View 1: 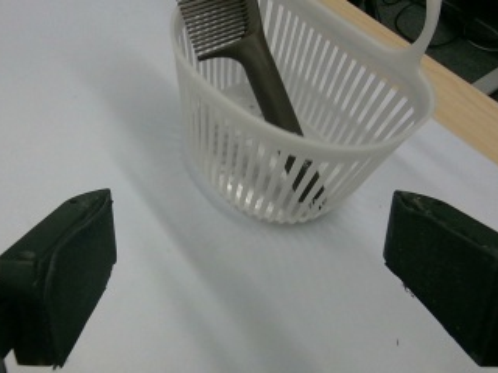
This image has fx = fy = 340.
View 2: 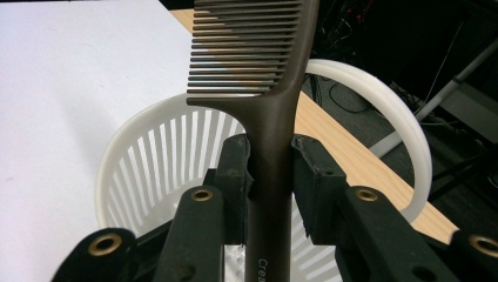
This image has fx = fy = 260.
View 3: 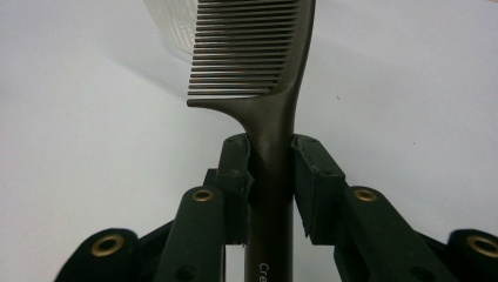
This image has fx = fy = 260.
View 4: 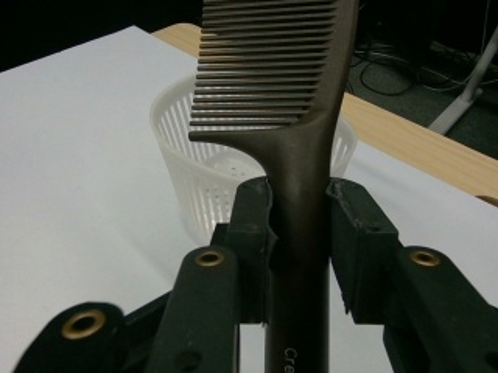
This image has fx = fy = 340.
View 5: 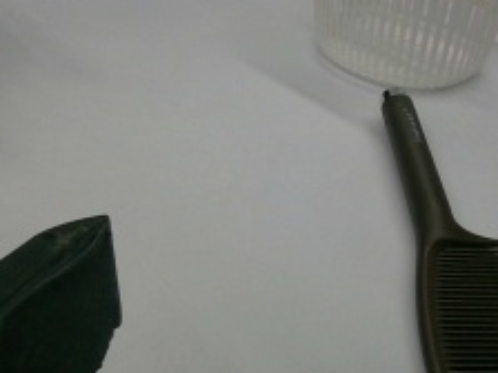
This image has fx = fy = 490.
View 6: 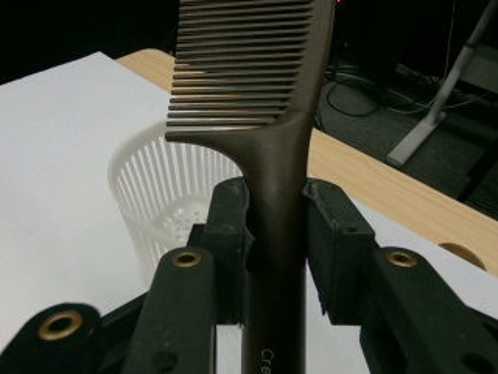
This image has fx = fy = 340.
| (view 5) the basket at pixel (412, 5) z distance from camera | 0.276m |
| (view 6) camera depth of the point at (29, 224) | 0.292m |
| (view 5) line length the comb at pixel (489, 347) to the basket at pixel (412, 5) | 0.200m |
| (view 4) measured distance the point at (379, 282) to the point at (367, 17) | 2.024m |
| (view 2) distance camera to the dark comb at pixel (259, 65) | 0.090m |
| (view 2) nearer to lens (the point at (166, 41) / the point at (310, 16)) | the point at (310, 16) |
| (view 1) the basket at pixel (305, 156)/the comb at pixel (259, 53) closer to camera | the basket |
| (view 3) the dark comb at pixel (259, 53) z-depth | 0.086m |
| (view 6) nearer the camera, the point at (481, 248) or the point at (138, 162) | the point at (138, 162) |
